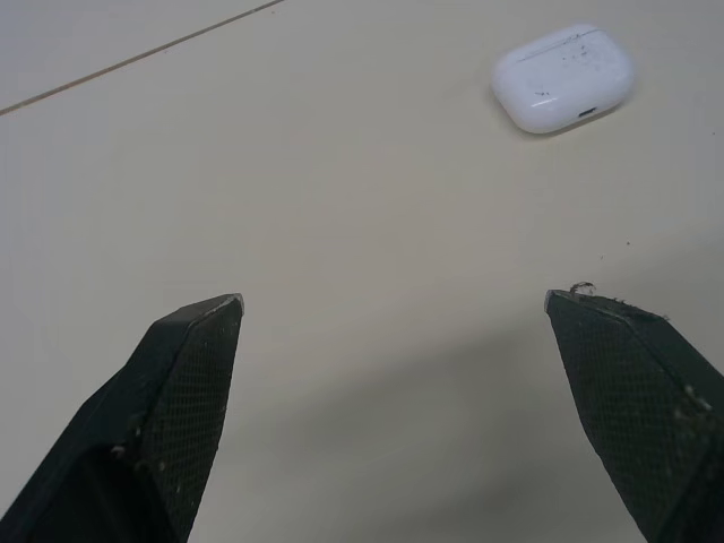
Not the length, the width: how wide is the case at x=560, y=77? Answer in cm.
approximately 5.1 centimeters
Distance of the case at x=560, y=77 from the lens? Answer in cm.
approximately 17.2 centimeters
